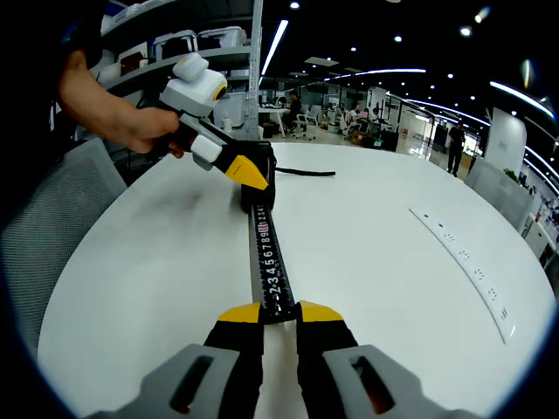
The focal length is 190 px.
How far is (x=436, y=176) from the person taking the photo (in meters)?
0.488

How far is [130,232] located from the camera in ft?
0.646

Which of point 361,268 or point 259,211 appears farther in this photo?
point 259,211

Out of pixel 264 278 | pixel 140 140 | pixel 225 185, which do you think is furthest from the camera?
pixel 225 185

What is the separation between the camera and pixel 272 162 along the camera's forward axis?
233mm

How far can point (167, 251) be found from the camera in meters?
0.178

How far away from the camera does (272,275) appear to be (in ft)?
0.451

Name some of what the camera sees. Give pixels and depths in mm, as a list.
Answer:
- case (258,196): 231 mm
- blade (267,262): 151 mm

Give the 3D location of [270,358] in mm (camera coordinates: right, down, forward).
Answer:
(-9, 100, 102)

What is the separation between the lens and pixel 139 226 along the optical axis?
0.687 feet

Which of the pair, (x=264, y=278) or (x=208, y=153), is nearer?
(x=264, y=278)

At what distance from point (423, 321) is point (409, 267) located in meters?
0.071

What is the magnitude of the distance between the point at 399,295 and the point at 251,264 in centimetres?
15.0

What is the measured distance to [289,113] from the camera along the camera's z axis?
4243mm

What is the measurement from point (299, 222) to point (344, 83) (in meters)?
6.678

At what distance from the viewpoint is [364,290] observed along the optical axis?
0.152 metres

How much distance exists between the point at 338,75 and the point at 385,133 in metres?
2.755

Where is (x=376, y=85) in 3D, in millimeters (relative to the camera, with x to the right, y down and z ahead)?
(3051, -4303, 4332)
